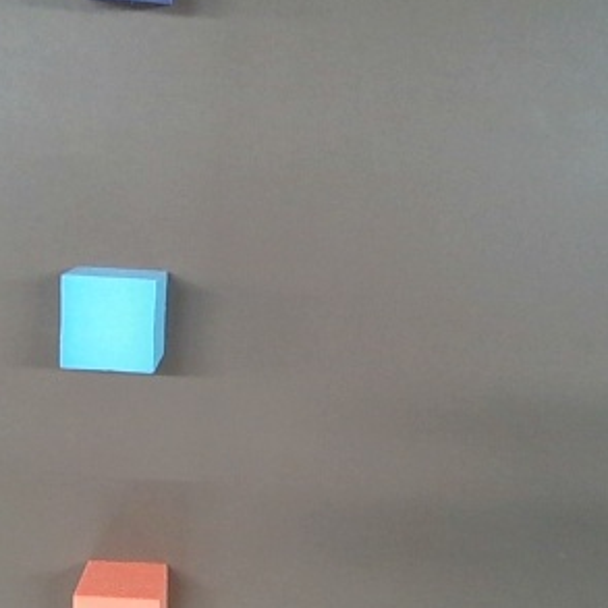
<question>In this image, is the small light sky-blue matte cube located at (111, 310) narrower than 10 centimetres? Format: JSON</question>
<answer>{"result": true}</answer>
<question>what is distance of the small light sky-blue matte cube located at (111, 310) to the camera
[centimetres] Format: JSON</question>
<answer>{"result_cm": 49.4}</answer>
